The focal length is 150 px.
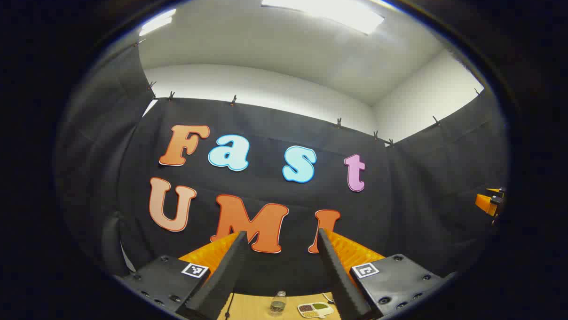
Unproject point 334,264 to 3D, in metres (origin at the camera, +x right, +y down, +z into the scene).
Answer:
(0.033, 0.076, 0.070)

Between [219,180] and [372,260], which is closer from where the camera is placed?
[372,260]

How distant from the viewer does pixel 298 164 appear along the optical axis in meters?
0.615

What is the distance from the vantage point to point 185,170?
58.1cm

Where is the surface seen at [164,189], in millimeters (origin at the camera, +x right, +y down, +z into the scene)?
(-586, 158, 542)

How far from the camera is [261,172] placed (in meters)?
0.601

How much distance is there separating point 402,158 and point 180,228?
1.227 metres

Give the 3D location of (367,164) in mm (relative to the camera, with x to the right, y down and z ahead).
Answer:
(409, 22, 649)

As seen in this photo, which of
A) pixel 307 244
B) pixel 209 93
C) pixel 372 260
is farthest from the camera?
pixel 209 93

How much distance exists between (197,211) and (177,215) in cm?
12.5

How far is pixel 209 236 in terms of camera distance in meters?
0.526

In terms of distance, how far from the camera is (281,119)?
69.6 cm

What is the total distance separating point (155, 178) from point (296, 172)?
27.99 inches

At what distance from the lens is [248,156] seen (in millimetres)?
622

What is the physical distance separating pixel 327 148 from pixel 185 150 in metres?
0.682

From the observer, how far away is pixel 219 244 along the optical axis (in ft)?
0.317

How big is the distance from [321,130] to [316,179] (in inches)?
10.82

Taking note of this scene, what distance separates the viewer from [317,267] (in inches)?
19.46

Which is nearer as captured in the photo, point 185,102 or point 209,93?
point 185,102

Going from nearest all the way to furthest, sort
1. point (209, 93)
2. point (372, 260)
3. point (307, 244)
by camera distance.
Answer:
1. point (372, 260)
2. point (307, 244)
3. point (209, 93)

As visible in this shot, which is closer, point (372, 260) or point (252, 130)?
point (372, 260)

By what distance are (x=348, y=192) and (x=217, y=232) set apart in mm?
611

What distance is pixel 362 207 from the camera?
0.582m
